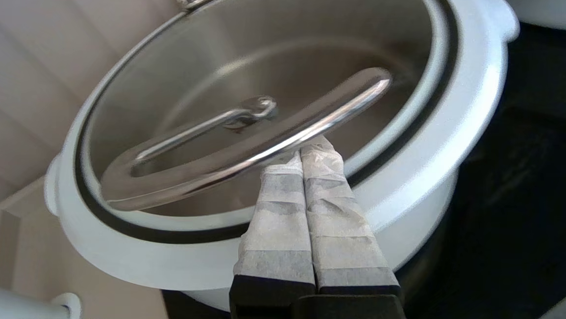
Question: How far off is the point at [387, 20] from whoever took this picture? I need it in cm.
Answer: 29.7 cm

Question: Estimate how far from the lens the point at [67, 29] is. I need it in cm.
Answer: 36.7 cm

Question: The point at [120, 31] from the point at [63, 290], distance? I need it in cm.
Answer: 30.9 cm

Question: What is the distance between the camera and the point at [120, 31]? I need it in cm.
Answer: 39.3 cm

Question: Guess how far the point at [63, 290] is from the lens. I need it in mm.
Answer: 318 mm

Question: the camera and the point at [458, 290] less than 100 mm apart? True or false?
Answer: false

